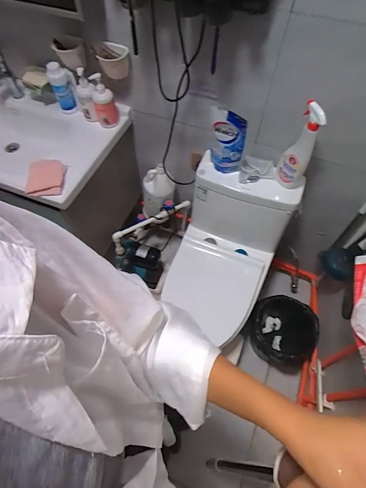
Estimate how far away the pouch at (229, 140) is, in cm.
98.4
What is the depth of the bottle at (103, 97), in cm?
106.1
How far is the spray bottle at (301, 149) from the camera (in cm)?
92.5
